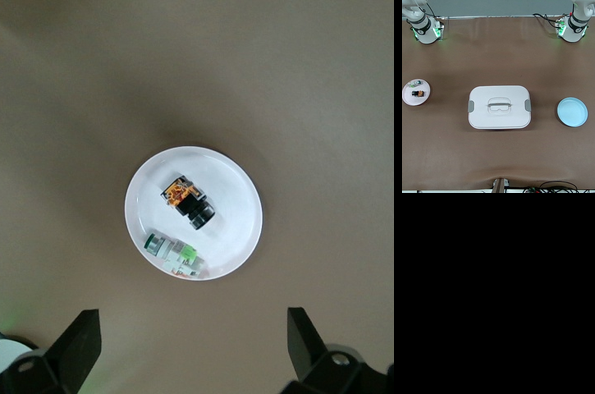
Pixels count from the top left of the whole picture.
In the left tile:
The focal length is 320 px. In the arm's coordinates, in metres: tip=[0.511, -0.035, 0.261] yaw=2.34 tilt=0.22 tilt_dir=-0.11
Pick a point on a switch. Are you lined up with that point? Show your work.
Switch: at (188, 201)
Where the gripper would land: (238, 194)
Gap right in the picture ≈ -0.061 m
Gap up in the picture ≈ -0.005 m
Picture right, in the arm's axes = (cos(yaw), sin(yaw)) = (cos(2.34), sin(2.34)) = (-0.696, 0.718)
Picture up, in the arm's axes = (-sin(yaw), cos(yaw)) = (-0.718, -0.696)
Move = gap right · picture right + gap up · picture up = -0.061 · (-0.696, 0.718) + (-0.005) · (-0.718, -0.696) = (0.046, -0.040) m
Target = tip + move = (0.511, -0.035) + (0.046, -0.040) = (0.557, -0.075) m
Distance to move = √(0.046² + (-0.040)²) = 0.061 m
Lined up (within 0.02 m)? 0.061 ≥ 0.02, so no
